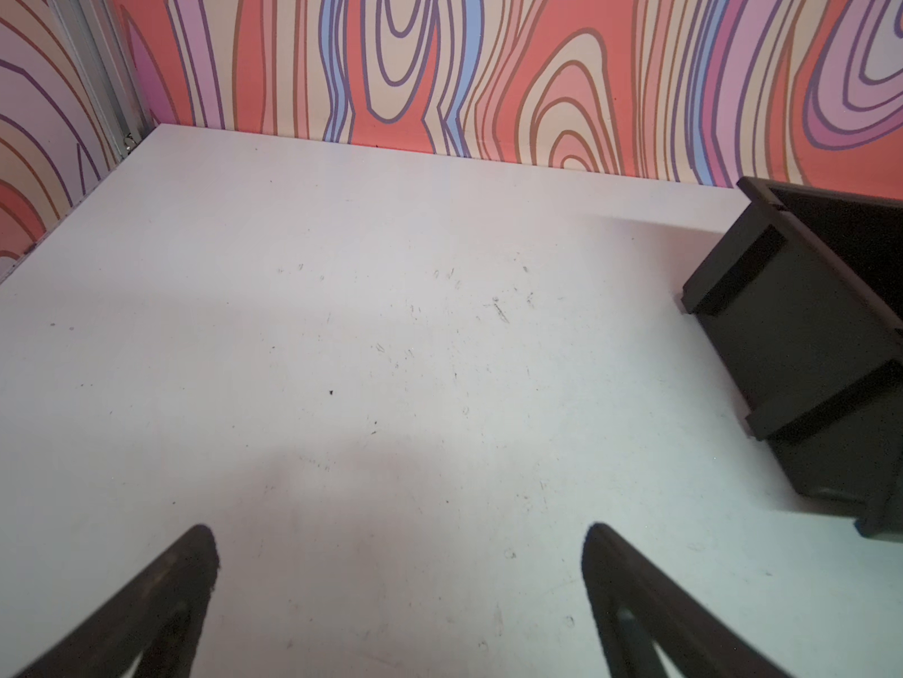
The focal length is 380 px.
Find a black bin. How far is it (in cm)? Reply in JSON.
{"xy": [792, 329], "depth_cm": 19.8}
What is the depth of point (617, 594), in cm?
8.1
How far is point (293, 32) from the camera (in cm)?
35.7
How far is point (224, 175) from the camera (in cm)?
32.7
